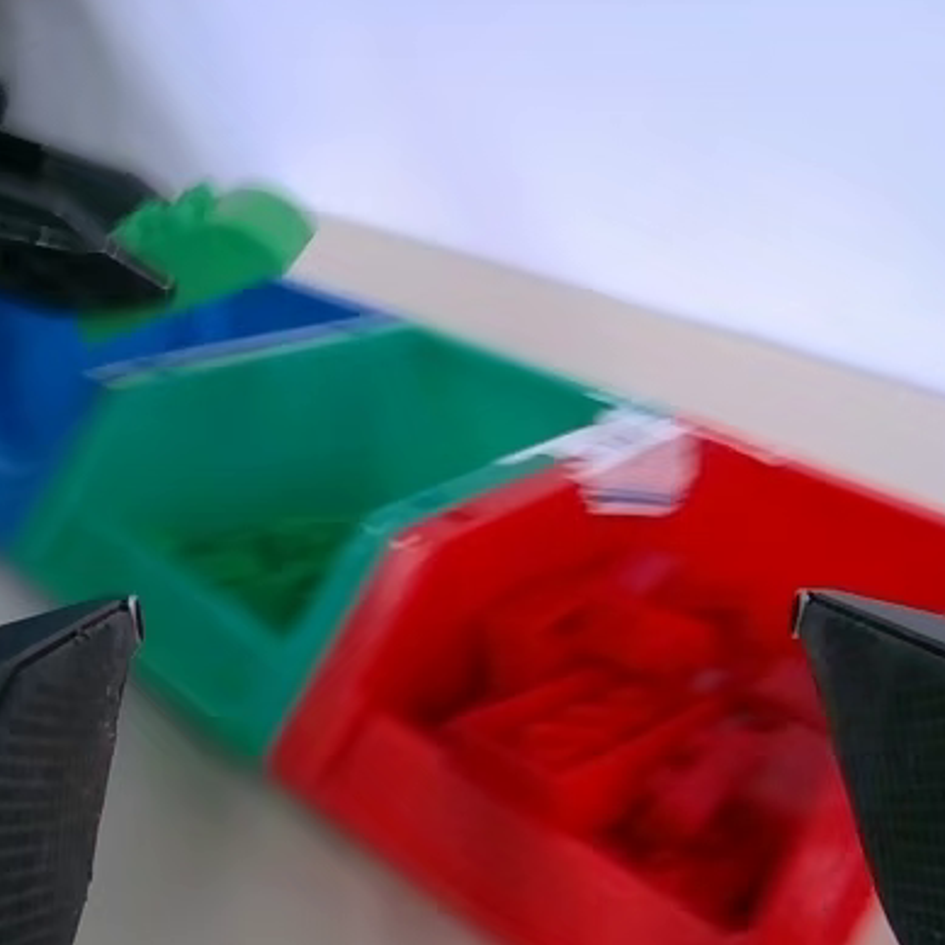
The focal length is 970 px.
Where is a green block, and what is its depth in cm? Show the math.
Pixel: (229, 244)
Opposite edges: (171, 202), (206, 301)
Span in pixels = √((206 - 171)² + (301 - 202)²) = 105 px
Real span ≈ 2.6 cm
Depth = focal length × real span / span in pixels = 970 × 2.6 / 105 = 24.0 cm
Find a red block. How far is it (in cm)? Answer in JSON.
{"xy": [559, 717], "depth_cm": 22.6}
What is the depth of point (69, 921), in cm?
8.1
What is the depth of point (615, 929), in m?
0.186
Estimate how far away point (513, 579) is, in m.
0.256
